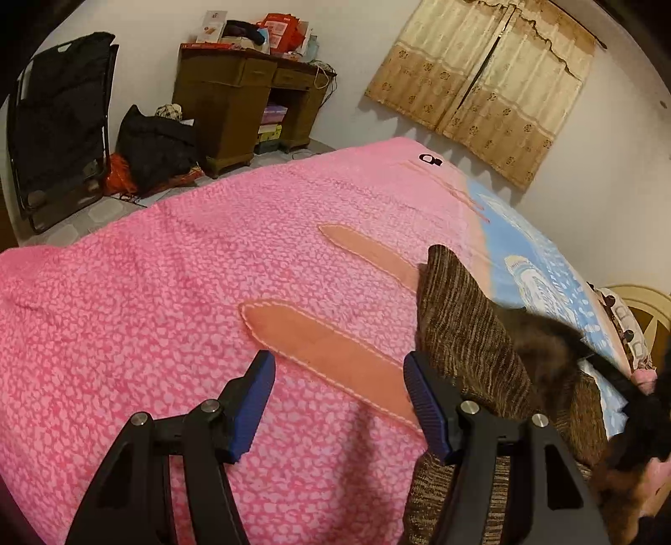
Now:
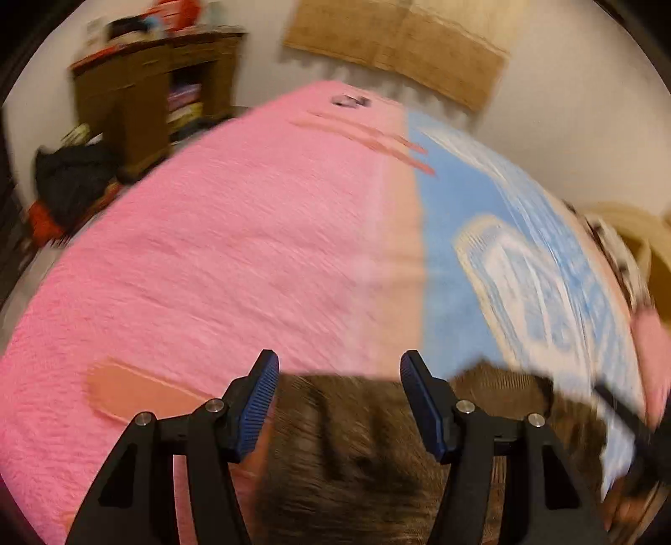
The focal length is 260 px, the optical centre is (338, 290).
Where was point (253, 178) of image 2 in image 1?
[391, 183]
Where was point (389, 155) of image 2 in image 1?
[461, 201]
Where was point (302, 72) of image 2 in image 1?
[378, 124]
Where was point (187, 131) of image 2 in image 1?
[267, 147]
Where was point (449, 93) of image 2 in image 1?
[500, 168]
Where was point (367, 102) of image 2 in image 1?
[440, 163]
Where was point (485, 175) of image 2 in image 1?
[522, 235]
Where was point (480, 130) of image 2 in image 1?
[521, 206]
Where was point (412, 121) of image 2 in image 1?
[471, 185]
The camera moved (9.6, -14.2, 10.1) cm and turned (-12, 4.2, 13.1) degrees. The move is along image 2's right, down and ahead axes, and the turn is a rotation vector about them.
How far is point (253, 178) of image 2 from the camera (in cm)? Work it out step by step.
In image 1: (391, 183)
Lens distortion: too large to triangulate
Depth by eye ≈ 23.8 cm
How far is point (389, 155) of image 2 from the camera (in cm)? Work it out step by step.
In image 1: (461, 201)
Lens distortion: too large to triangulate
Depth by eye ≈ 37.7 cm
